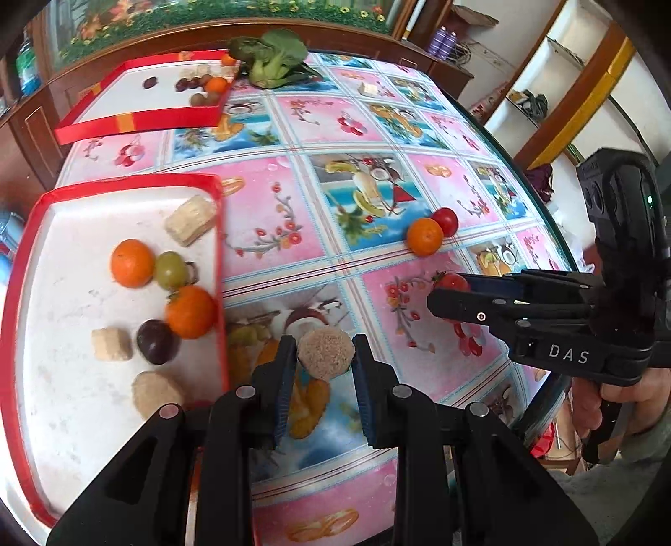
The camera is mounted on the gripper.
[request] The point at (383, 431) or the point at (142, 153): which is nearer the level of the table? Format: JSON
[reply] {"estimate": "point at (142, 153)"}
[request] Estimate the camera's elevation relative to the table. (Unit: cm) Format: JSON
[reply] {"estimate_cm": 18.2}
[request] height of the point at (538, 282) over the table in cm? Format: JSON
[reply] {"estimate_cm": 9.8}
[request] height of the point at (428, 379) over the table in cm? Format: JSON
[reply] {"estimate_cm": 0.0}
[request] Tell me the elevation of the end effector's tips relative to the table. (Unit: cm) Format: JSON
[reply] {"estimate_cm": 5.3}
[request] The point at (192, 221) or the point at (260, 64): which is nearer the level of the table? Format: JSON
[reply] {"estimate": "point at (192, 221)"}
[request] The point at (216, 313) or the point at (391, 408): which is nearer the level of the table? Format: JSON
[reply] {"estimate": "point at (216, 313)"}
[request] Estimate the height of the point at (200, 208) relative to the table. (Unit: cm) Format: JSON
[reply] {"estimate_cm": 2.7}
